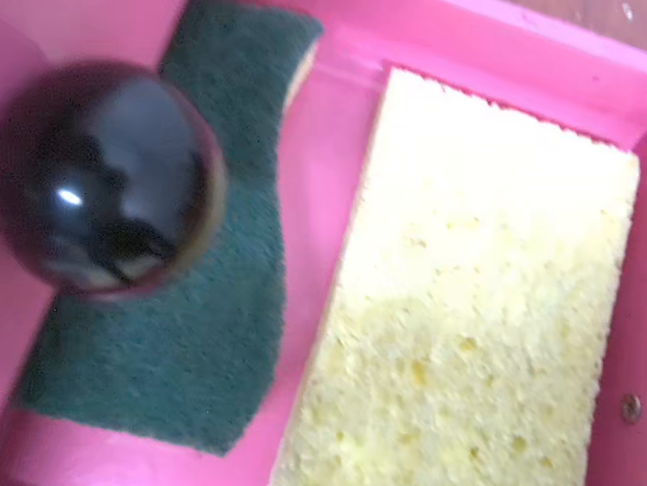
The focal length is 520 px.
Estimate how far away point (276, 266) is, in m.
0.133
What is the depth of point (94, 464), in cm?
14.1
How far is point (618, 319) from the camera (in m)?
0.147
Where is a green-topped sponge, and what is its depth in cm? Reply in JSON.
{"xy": [201, 303], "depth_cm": 12.6}
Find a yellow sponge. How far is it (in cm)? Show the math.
Location: (467, 303)
Endpoints: (327, 307), (598, 387)
Apparent span = √((598 - 327)² + (387 - 307)²) = 283 px
Real span ≈ 7.5 cm
Depth = focal length × real span / apparent span = 520 × 7.5 / 283 = 13.8 cm
